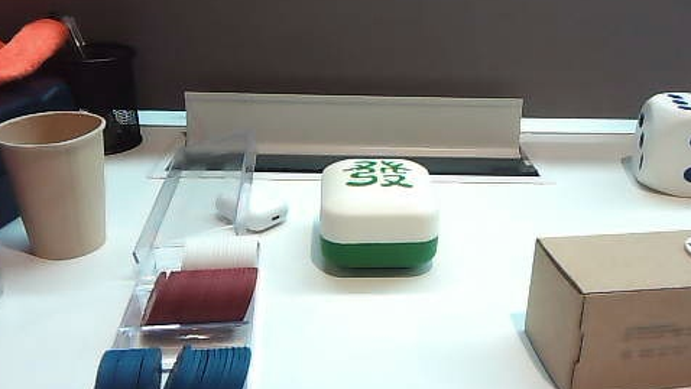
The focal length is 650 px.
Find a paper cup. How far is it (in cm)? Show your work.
Pixel: (49, 181)
Edge pixels: (48, 112), (48, 259)
Size in the image = 259 − 112 = 147 px
True size ≈ 11.0 cm
Depth = focal length × true size / size in the image = 650 × 11.0 / 147 = 48.6 cm
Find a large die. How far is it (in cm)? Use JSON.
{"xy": [690, 143], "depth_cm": 60.3}
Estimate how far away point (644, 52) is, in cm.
73.6
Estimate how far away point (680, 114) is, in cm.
60.3
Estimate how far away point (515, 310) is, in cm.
44.3
